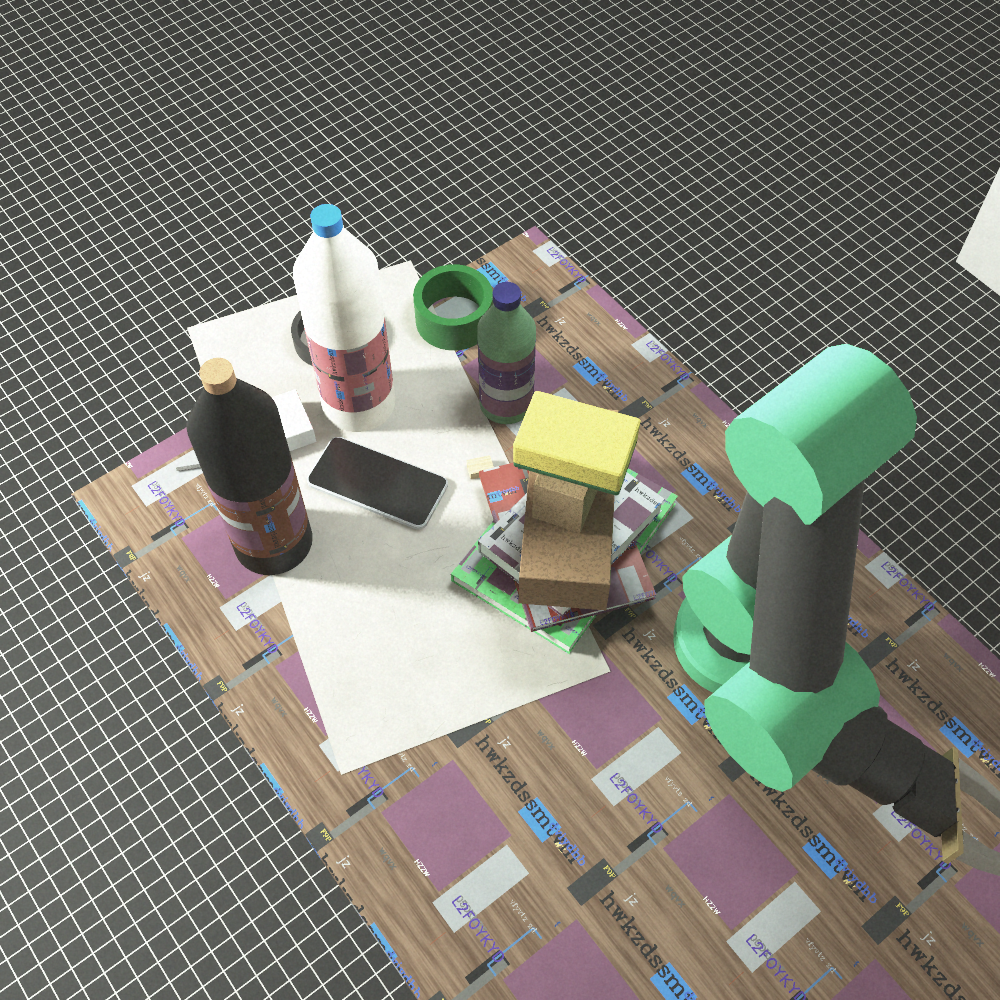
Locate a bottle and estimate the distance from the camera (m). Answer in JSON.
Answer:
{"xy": [506, 356], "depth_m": 1.316}

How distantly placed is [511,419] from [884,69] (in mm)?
1922

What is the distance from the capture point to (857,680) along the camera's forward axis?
99.0cm

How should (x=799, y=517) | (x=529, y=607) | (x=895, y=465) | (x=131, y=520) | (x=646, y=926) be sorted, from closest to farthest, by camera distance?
(x=799, y=517)
(x=646, y=926)
(x=529, y=607)
(x=131, y=520)
(x=895, y=465)

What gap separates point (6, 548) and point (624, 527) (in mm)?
1365

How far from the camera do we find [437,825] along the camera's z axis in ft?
3.873

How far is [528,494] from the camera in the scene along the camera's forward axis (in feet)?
4.080

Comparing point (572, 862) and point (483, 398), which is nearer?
point (572, 862)

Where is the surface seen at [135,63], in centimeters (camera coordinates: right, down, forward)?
(-86.8, -104.0, 286.7)

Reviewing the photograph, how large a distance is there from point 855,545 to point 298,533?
1.969ft

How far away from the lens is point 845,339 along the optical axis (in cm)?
242.8

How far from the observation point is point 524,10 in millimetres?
2964

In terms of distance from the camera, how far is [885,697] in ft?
4.095

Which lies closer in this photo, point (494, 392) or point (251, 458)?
point (251, 458)

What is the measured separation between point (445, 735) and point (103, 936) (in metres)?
0.921

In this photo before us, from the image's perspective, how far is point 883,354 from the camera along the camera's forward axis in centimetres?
240.8

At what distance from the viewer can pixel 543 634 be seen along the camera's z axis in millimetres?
1281

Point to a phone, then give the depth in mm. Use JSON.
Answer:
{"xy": [378, 482], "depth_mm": 1376}

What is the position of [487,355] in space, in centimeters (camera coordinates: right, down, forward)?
(-1.4, -15.9, 132.7)
